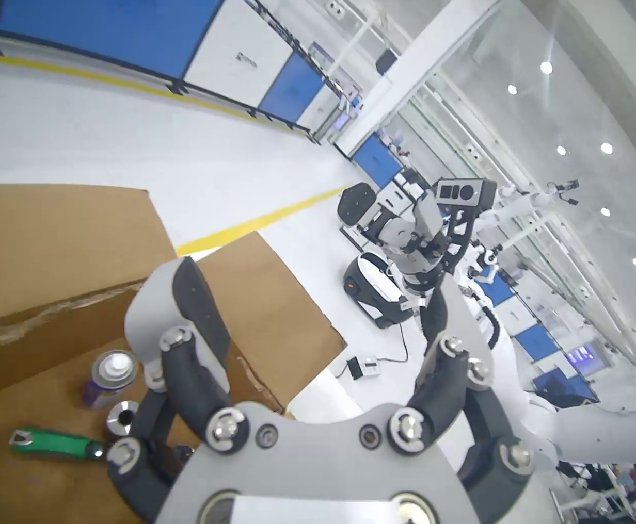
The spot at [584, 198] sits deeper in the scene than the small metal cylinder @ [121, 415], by 15 feet.
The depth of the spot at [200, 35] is 7 feet.
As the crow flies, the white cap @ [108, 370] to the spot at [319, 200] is 10 feet.
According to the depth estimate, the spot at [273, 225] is 7 feet from the camera.
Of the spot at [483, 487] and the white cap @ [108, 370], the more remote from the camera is the white cap @ [108, 370].
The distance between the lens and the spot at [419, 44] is 14 feet.
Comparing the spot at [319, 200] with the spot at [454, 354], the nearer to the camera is the spot at [454, 354].
